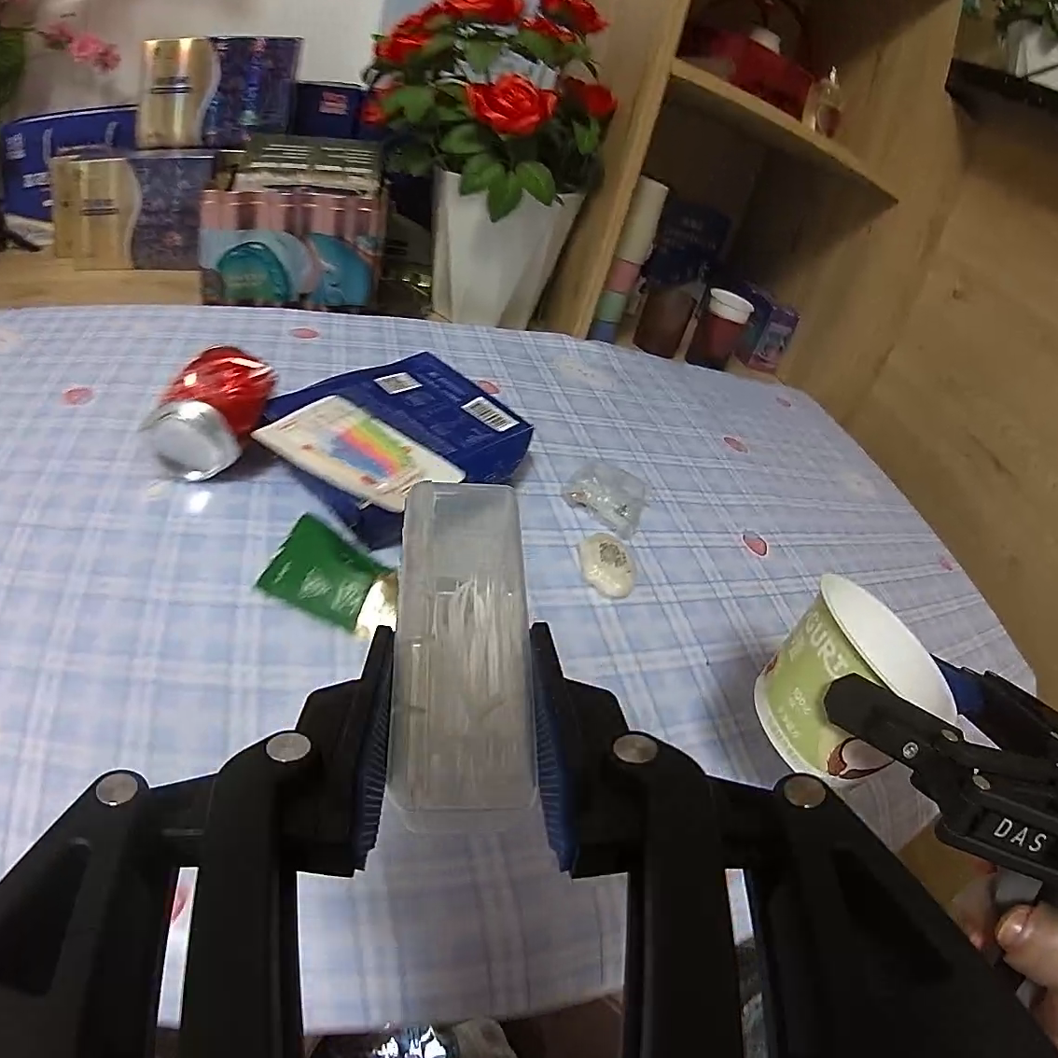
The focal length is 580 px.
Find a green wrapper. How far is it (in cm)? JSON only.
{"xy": [323, 577], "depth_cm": 29.3}
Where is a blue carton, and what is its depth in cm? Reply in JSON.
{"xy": [425, 423], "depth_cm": 38.0}
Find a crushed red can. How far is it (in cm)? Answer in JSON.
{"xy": [206, 418], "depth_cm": 31.1}
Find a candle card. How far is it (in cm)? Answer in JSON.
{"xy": [360, 451], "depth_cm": 32.4}
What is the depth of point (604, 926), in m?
0.190
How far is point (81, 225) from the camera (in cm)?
60.6
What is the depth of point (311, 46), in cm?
66.0
